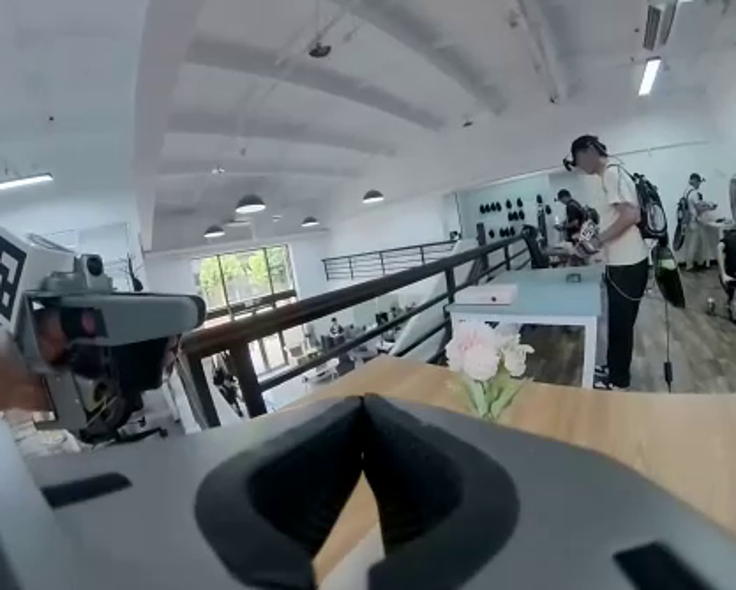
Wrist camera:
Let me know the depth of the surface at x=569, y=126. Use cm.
381.7 cm
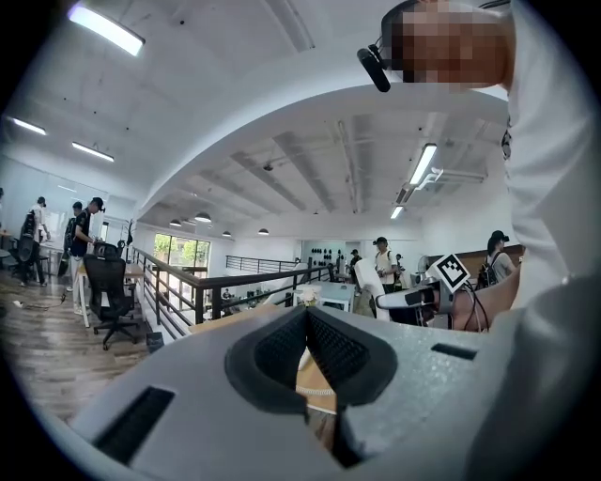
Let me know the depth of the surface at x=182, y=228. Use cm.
586.2 cm
